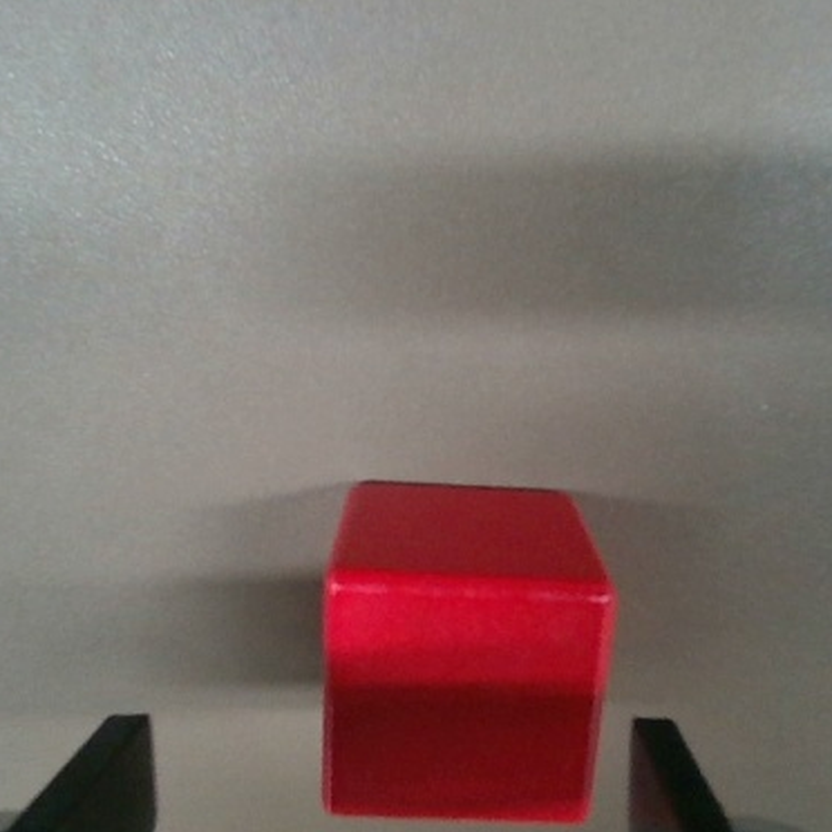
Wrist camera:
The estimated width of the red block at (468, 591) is 5.0 cm.
